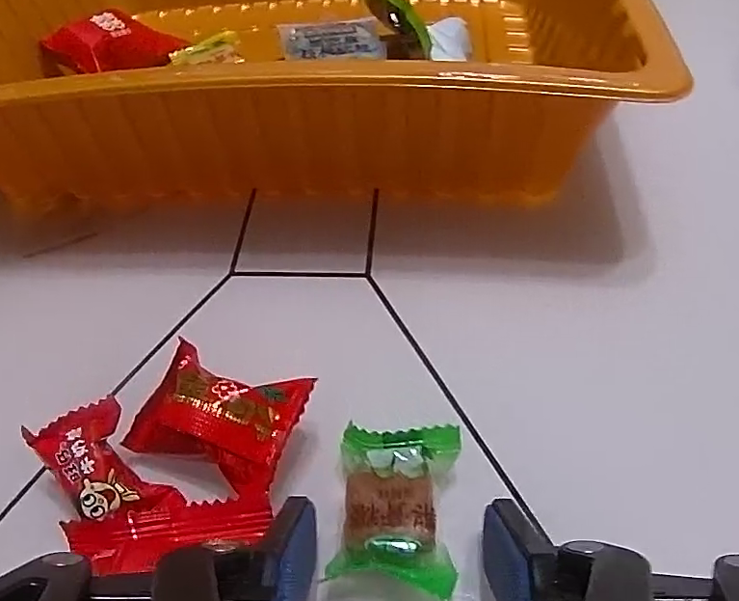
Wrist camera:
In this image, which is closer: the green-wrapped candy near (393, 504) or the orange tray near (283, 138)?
the green-wrapped candy

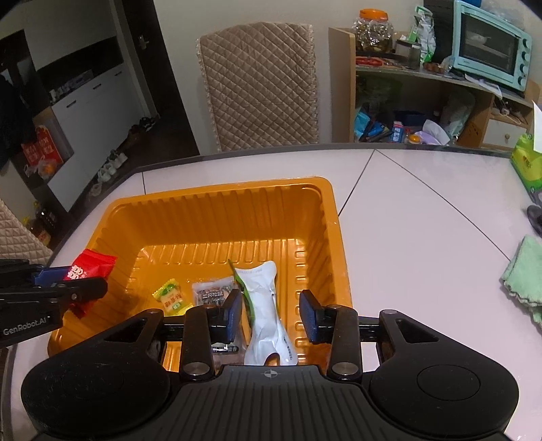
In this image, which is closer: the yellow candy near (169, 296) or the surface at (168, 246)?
the yellow candy near (169, 296)

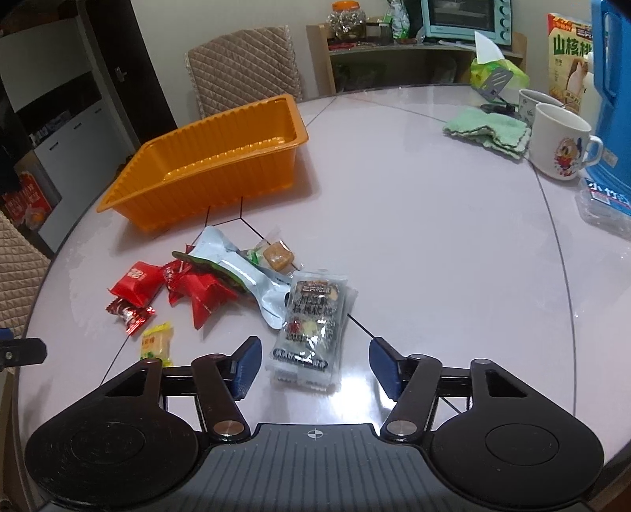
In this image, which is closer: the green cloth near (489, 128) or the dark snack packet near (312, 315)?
the dark snack packet

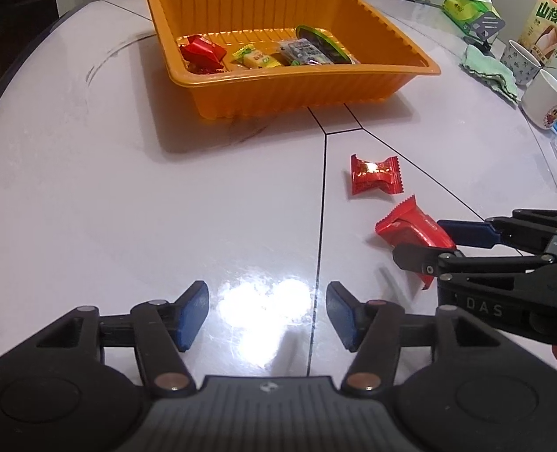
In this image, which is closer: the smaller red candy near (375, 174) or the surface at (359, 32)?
the smaller red candy near (375, 174)

